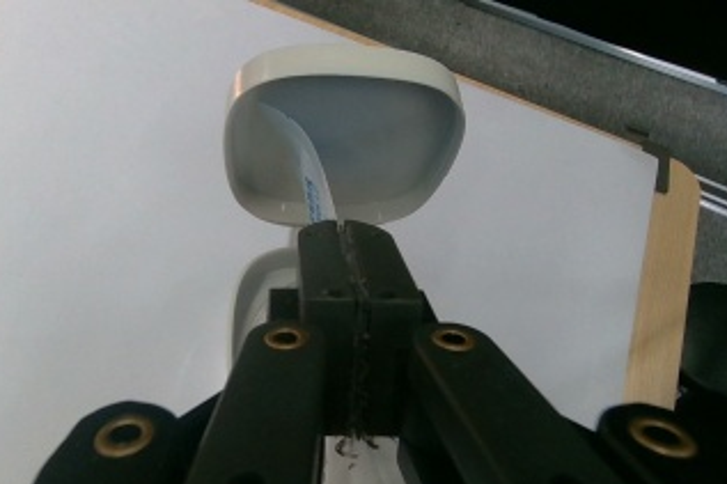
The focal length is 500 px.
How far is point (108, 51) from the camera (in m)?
0.36
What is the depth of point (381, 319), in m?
0.09
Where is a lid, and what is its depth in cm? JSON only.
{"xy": [349, 106], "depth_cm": 14.6}
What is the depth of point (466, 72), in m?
1.26
